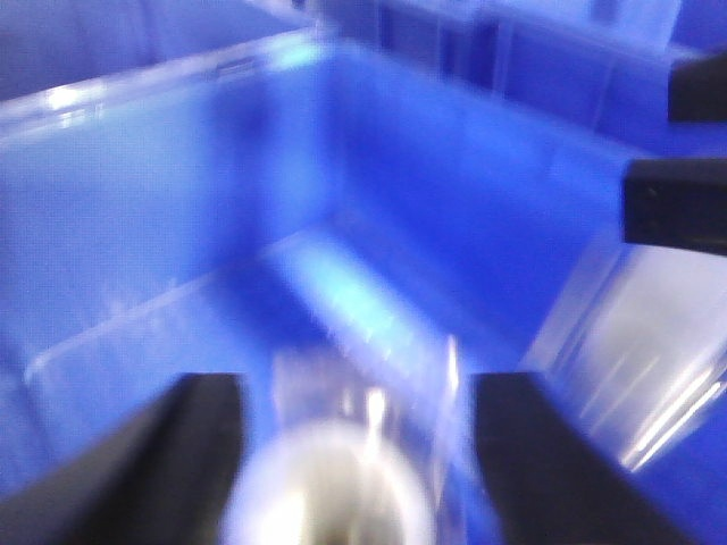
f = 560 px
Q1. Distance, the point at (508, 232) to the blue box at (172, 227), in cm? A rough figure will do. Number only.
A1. 23

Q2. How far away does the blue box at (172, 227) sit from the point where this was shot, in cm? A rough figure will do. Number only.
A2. 39

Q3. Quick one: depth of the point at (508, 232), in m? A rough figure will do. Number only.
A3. 0.36

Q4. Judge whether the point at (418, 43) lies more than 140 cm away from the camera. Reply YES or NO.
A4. NO.

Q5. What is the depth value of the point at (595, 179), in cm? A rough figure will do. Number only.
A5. 30

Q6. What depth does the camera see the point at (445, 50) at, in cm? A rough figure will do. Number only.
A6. 54

